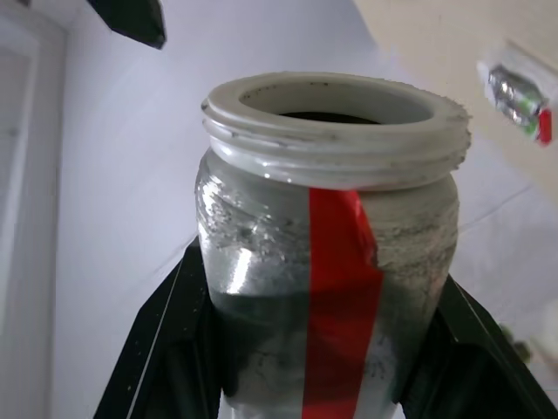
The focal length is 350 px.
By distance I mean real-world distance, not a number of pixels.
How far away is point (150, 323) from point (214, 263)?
0.052 ft

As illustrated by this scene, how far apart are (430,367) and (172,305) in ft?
0.162

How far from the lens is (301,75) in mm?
66

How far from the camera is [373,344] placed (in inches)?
2.29

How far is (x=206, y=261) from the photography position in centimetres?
6.3

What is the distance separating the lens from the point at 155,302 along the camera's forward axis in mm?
64

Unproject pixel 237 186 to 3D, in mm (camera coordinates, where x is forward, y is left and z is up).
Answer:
(56, 7, 4)

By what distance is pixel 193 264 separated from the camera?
0.237ft

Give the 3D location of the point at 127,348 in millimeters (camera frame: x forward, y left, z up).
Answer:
(58, 25, -23)

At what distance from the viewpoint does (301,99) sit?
67mm

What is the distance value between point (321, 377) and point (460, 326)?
0.087 feet

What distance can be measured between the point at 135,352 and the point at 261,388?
0.025 metres

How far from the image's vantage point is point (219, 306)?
62 millimetres

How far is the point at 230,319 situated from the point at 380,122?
47 mm

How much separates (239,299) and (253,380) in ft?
0.060

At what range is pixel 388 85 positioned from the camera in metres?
0.064

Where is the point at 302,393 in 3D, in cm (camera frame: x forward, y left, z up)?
(6.3, -0.4, -3.4)

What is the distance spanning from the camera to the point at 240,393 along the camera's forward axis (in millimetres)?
69
